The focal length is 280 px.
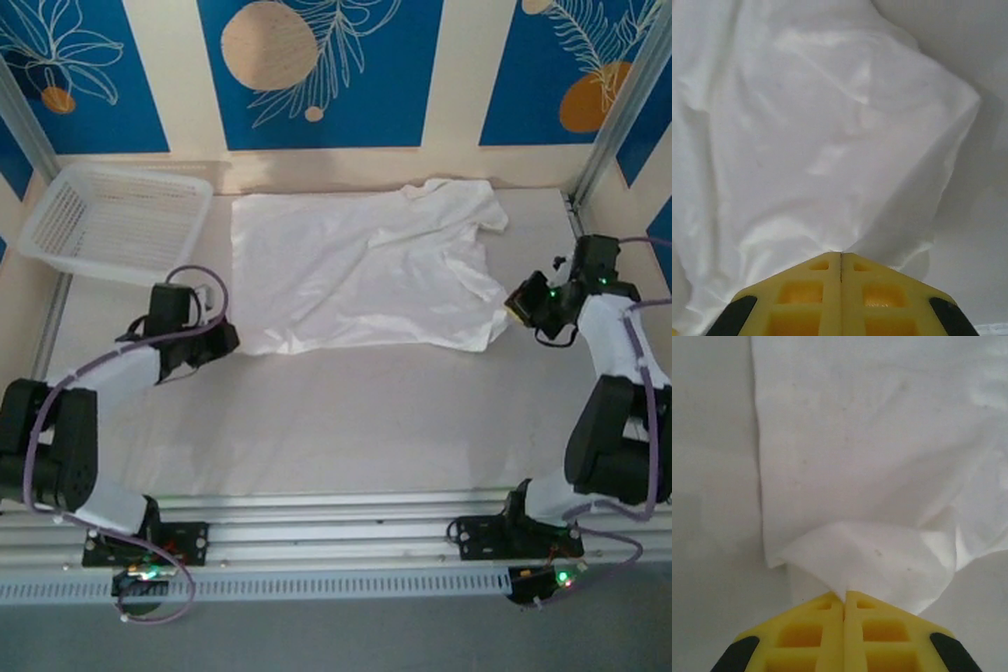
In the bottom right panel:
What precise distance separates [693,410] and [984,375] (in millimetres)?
233

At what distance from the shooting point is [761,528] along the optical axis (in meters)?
0.131

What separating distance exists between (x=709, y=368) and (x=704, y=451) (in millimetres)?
38

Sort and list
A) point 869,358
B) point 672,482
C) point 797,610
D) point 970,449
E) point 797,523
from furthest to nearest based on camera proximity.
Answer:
1. point 970,449
2. point 869,358
3. point 797,523
4. point 672,482
5. point 797,610

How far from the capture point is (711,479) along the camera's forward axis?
0.121 m

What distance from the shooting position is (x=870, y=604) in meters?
0.081

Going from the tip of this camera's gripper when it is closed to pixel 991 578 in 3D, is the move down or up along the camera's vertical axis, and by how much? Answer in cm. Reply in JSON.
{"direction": "down", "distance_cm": 2.8}

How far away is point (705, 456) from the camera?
120 mm

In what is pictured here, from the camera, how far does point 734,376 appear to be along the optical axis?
0.128 m

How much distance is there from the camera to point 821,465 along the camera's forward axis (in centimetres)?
14.9

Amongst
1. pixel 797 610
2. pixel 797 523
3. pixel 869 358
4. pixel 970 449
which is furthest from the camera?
pixel 970 449

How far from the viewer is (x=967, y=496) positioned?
217mm

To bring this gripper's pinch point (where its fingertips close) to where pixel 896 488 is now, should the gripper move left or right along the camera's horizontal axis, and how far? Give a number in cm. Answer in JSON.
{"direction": "right", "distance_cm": 3.5}

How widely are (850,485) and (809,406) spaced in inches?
1.93

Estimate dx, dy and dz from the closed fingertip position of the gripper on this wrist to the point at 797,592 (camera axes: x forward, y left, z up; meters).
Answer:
(0.045, 0.023, -0.010)

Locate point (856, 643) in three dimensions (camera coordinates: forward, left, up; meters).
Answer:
(0.061, -0.004, -0.031)

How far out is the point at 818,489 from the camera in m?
0.147

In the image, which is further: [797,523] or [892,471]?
[892,471]

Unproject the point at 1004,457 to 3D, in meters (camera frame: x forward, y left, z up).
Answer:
(0.250, -0.151, 0.043)

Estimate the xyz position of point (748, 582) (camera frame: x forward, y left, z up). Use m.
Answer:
(0.127, 0.042, -0.036)

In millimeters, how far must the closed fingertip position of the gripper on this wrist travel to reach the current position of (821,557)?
37

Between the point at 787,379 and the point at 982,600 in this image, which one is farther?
the point at 982,600

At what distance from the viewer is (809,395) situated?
0.148 m

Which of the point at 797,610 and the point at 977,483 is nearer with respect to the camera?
the point at 797,610

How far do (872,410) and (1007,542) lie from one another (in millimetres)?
172

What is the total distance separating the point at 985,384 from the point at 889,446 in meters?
0.132

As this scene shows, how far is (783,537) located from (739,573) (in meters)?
0.026
